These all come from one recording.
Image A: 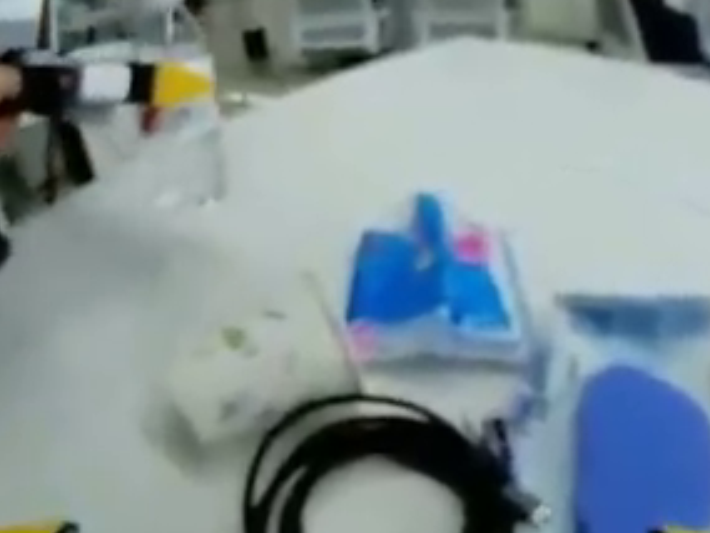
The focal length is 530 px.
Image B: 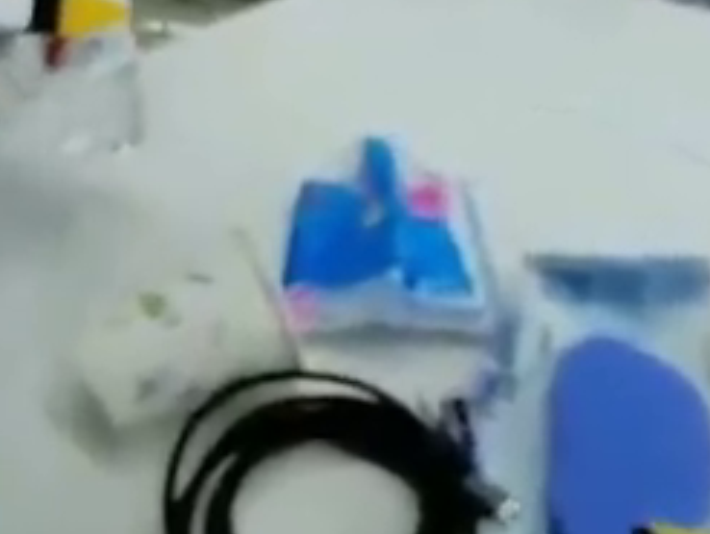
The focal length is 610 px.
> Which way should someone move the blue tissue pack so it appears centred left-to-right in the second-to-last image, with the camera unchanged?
left
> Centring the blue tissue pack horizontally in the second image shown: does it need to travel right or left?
left
